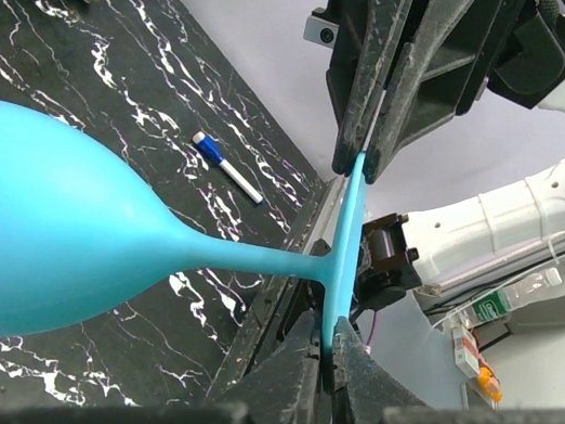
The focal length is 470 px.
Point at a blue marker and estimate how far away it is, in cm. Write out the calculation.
Position in the image: (205, 143)
Opposite edges: (195, 134), (262, 201)
Apparent span = sqrt((262 - 195)^2 + (201 - 134)^2) = 95 px
Real span: about 10.9 cm
Depth = focal length * real span / apparent span = 470 * 10.9 / 95 = 53.9 cm
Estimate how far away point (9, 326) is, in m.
0.138
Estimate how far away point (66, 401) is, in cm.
30.6
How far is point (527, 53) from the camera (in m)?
0.261
